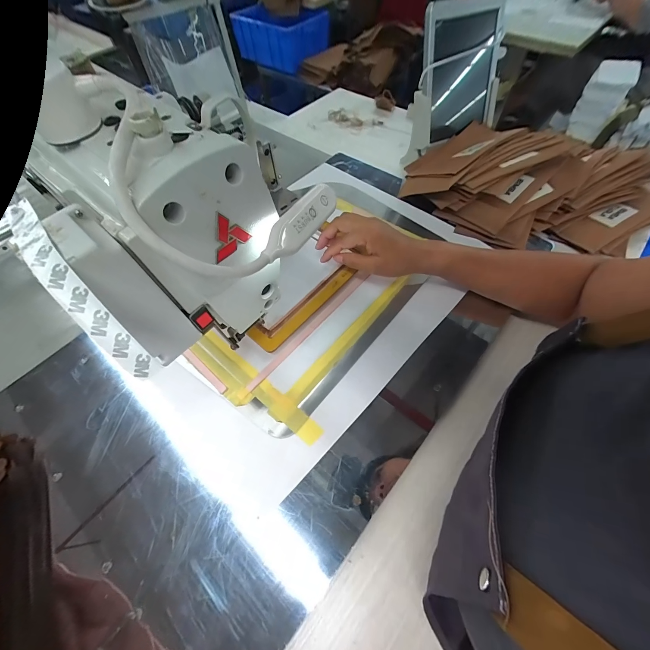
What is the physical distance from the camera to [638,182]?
486mm

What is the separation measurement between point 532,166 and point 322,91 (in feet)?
5.904

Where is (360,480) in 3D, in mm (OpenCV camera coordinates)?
(39, 169, 315)

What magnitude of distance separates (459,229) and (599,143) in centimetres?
131.3

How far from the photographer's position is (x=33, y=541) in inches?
13.26

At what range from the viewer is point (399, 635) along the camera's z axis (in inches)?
10.34

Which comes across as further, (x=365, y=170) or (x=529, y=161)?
(x=365, y=170)

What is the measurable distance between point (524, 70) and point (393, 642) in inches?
112.25

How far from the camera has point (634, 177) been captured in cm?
47.6

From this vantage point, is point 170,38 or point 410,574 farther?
point 170,38

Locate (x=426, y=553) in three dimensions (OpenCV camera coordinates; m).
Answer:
(0.102, 0.229, 0.292)

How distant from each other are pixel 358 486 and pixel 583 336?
0.259 meters

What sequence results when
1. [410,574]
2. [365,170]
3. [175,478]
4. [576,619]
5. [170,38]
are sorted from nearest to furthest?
[576,619] < [410,574] < [175,478] < [365,170] < [170,38]

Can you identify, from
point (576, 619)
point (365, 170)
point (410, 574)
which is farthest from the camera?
point (365, 170)

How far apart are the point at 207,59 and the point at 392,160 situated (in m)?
0.627

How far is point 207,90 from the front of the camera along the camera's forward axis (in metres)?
0.878

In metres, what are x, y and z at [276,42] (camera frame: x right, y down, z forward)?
(-0.283, -1.636, 1.680)

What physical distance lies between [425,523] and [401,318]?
24.2 centimetres

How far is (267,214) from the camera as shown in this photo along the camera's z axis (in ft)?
0.798

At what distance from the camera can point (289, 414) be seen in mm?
350

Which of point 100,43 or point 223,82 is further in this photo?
point 100,43

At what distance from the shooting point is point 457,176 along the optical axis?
0.467 meters

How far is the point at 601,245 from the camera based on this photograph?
463mm
